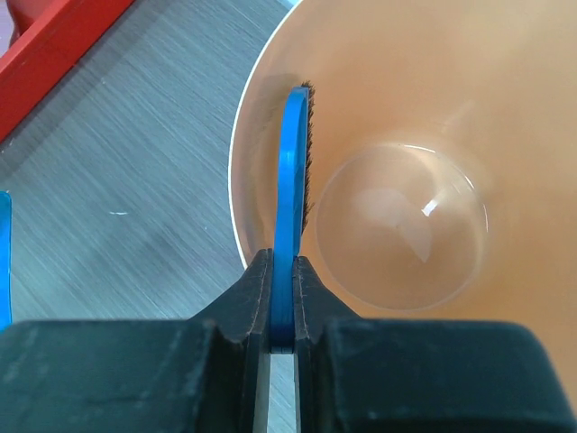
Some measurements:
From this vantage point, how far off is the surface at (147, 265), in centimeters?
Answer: ~41.1 centimeters
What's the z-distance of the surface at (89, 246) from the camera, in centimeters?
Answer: ~42.3 centimeters
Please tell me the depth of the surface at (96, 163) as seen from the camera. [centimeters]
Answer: ~43.7 centimeters
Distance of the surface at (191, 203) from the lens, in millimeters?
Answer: ~415 millimeters
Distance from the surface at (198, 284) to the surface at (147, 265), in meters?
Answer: ~0.067 meters
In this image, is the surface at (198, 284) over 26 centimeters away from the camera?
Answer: yes
